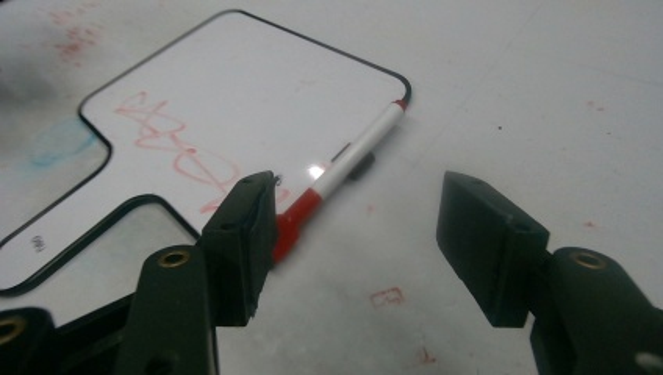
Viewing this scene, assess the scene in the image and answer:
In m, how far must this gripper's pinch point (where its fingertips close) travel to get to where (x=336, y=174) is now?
0.074

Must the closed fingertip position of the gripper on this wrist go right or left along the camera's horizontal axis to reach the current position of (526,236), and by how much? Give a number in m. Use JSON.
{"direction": "right", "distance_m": 0.033}

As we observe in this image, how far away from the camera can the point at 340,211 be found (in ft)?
0.582

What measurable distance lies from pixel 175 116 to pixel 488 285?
222 mm

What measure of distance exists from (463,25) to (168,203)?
23.9 centimetres

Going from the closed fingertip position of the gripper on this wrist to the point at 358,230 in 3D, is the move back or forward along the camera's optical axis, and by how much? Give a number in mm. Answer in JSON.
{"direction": "forward", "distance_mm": 58}

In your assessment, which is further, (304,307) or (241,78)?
(241,78)

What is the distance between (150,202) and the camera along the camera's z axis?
19.6 cm

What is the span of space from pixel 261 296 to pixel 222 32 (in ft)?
0.768

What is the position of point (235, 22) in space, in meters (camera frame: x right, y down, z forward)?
(-0.084, -0.144, 0.296)

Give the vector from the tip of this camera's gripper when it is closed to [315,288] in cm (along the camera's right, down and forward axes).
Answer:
(-1.6, 4.0, 4.4)

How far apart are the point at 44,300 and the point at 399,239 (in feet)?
0.596

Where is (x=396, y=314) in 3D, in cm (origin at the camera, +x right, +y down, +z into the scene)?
(2.8, 5.5, 14.5)

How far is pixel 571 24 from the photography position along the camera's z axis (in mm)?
237

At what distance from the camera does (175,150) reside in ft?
0.703

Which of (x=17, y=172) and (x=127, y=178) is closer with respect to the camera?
(x=127, y=178)

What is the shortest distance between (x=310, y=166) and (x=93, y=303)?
0.426 feet

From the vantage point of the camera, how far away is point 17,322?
57 mm

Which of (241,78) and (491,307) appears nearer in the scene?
(491,307)

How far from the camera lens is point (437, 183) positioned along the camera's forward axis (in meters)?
0.179

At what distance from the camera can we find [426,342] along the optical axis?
0.138 metres

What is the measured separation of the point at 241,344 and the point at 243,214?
0.094 metres

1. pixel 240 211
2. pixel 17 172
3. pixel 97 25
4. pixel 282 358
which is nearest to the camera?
pixel 240 211

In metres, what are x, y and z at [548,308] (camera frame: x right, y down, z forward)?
(0.043, 0.024, 0.066)

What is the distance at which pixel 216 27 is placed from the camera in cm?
29.6

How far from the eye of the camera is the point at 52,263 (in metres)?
0.180

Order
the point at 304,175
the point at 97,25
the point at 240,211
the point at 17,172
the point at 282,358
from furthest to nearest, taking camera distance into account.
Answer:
1. the point at 97,25
2. the point at 17,172
3. the point at 304,175
4. the point at 282,358
5. the point at 240,211
